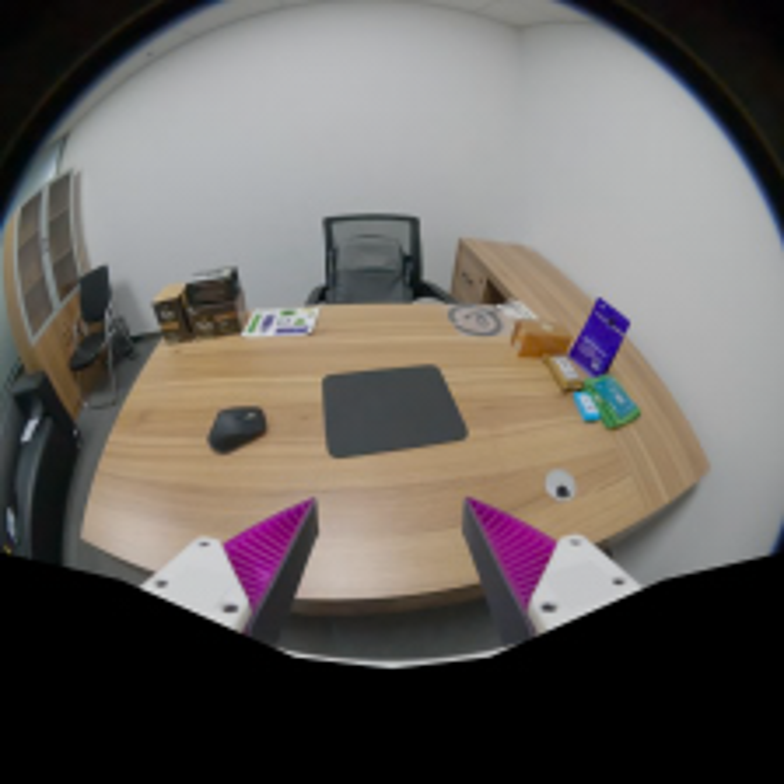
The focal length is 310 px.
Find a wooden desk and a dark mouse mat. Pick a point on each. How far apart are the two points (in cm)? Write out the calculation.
Wooden desk: at (351, 491), depth ≈ 46.0 cm
Dark mouse mat: at (390, 411), depth ≈ 58.3 cm
Offset in the image plane ≈ 13.3 cm
Depth offset = 58.3 - 46.0 = 12.3 cm
Straight-line distance = √(offset in the image plane² + depth offset²) = √(13.3² + 12.3²) = 18.1 cm
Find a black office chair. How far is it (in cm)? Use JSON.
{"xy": [369, 260], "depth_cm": 115.0}
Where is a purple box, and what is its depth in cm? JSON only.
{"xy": [607, 334], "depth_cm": 64.5}
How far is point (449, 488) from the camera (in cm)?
47.4
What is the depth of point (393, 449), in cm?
52.1
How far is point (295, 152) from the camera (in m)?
1.278
